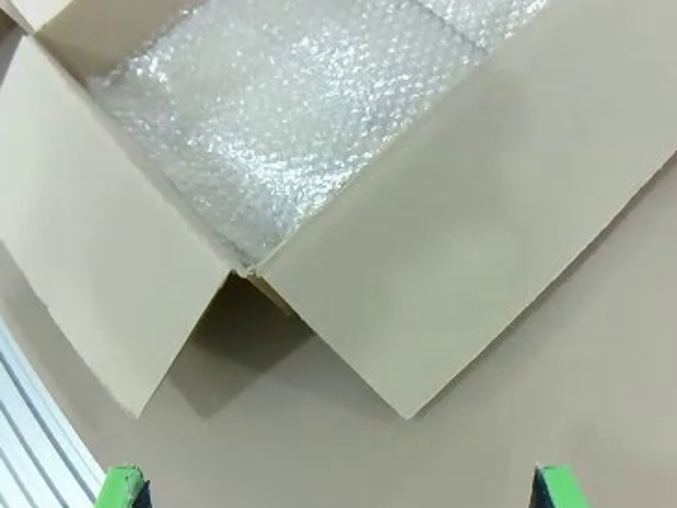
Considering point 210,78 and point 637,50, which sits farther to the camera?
point 210,78

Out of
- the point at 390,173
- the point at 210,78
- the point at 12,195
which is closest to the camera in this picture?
the point at 390,173

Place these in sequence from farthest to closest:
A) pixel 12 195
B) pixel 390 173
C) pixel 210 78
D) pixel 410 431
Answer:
1. pixel 210 78
2. pixel 12 195
3. pixel 410 431
4. pixel 390 173

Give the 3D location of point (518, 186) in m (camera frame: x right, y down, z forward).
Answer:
(0.103, -0.040, 0.377)

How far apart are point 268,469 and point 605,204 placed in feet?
0.870

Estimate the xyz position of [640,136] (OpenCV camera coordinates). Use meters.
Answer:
(0.189, -0.077, 0.389)

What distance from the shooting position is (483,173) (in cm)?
37.1

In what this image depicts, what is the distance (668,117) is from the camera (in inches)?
15.49

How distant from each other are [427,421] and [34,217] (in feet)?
0.957

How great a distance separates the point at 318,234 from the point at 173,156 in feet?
0.543

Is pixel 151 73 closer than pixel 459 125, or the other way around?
pixel 459 125

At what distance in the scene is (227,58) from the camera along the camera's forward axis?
1.623 ft

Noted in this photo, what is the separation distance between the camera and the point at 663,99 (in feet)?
1.281

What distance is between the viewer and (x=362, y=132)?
0.450 meters

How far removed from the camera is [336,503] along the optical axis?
0.383 metres

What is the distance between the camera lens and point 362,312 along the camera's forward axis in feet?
1.189

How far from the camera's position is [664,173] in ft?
1.329

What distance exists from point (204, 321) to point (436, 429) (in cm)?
16.6

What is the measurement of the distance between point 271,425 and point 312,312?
95mm

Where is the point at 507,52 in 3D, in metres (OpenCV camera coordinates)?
(0.094, -0.116, 0.362)

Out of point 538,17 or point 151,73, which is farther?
point 151,73

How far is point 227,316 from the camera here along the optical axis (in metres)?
0.434

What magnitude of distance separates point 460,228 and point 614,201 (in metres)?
0.106
